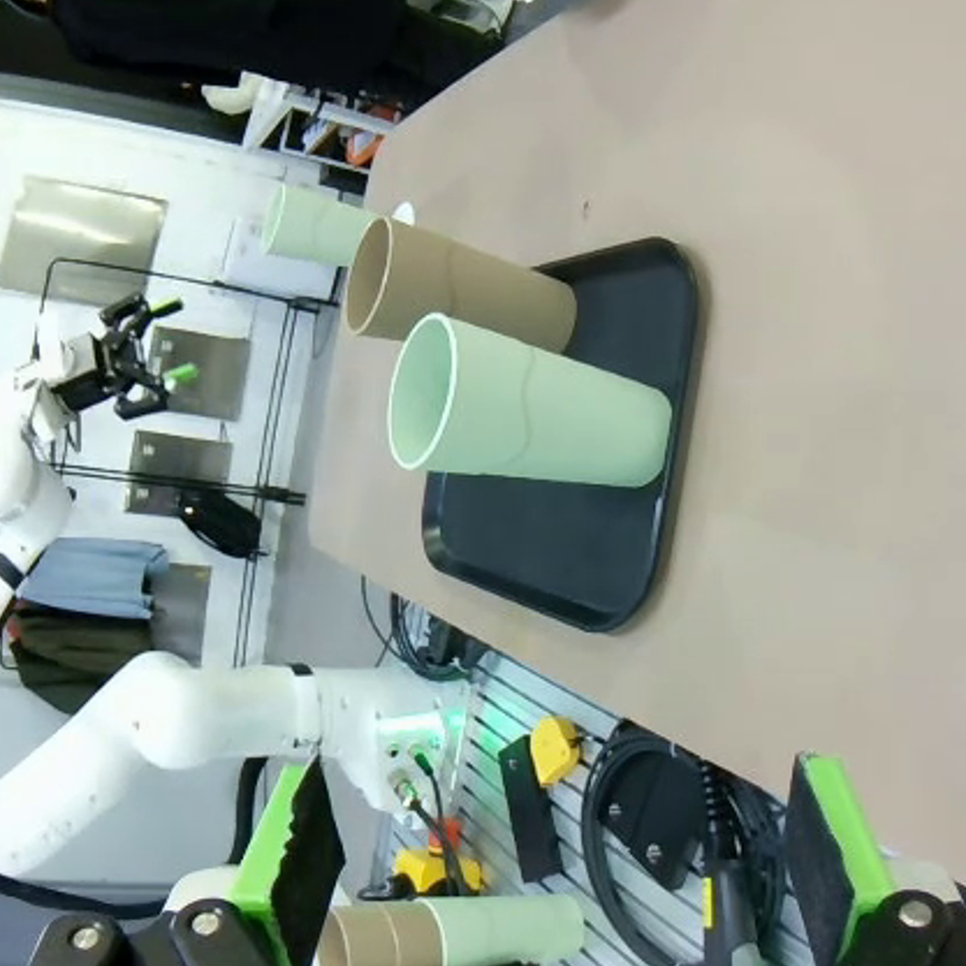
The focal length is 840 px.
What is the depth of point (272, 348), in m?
4.05
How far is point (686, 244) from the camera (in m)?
0.52
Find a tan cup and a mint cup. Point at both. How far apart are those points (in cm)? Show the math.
Tan cup: at (413, 272), depth ~ 53.2 cm
Mint cup: at (485, 404), depth ~ 42.9 cm
Offset in the image plane ~ 12.2 cm
Depth offset = 53.2 - 42.9 = 10.3 cm
Total distance = sqrt(offset in the image plane**2 + depth offset**2) = sqrt(12.2**2 + 10.3**2) = 16.0 cm
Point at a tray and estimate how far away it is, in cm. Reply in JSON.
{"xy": [573, 550], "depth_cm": 59.2}
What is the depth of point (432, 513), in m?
0.78
